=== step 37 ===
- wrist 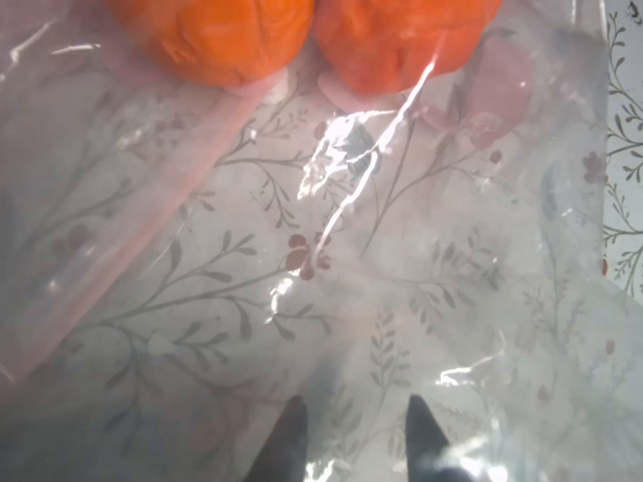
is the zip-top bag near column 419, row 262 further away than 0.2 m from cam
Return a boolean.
false

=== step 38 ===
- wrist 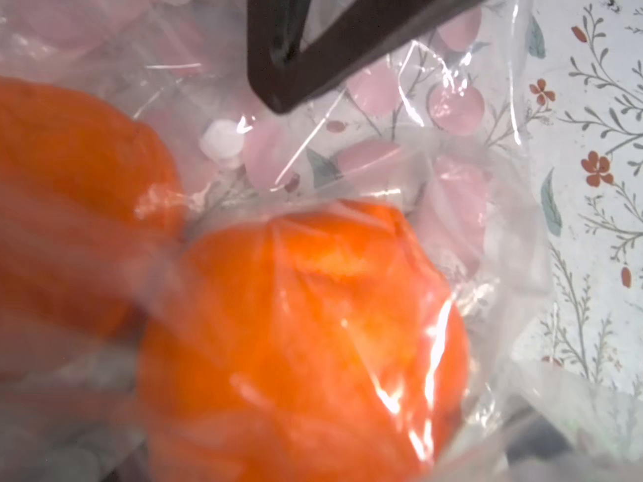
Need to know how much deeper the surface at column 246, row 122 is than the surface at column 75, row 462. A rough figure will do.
0.03 m

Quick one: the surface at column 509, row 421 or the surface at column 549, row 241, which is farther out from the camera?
the surface at column 549, row 241

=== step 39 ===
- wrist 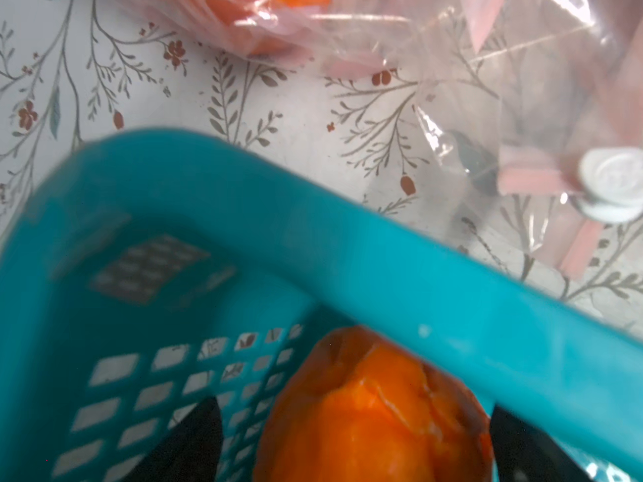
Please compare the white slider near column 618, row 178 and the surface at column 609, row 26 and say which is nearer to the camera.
the white slider near column 618, row 178

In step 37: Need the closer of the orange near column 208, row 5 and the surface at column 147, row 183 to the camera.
the orange near column 208, row 5

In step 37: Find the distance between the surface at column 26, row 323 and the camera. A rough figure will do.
0.11 m

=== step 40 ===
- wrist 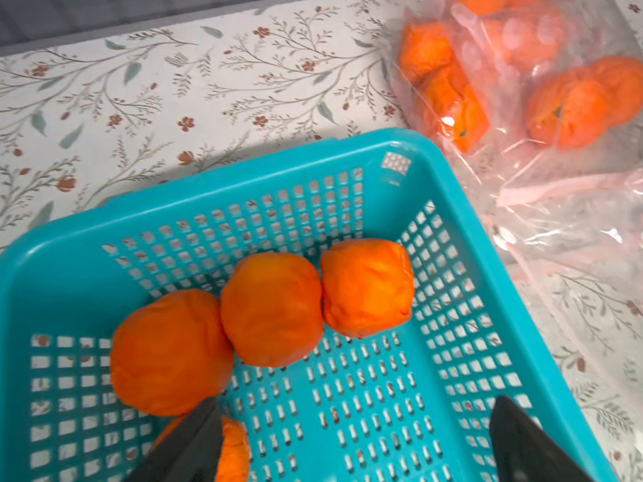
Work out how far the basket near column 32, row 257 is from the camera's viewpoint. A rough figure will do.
0.19 m

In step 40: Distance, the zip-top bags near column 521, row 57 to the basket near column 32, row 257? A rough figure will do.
0.41 m

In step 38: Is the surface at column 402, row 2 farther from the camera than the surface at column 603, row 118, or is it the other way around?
the surface at column 603, row 118

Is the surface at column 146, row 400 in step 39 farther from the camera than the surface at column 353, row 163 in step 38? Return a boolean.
false

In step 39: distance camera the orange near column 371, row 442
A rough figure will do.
0.08 m

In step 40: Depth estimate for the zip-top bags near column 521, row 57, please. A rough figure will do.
0.31 m

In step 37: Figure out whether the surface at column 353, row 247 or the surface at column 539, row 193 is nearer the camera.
the surface at column 353, row 247

